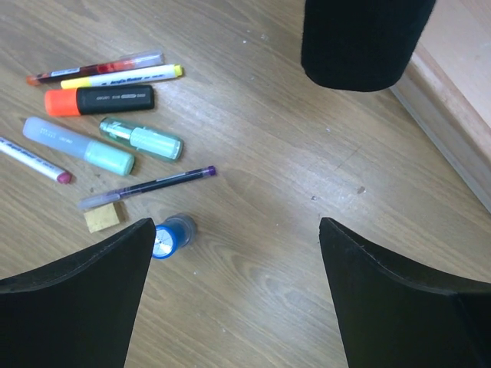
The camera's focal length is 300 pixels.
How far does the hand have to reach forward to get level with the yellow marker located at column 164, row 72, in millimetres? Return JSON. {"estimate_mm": 195}
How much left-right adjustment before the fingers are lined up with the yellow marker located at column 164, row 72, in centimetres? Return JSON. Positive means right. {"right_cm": -7.4}
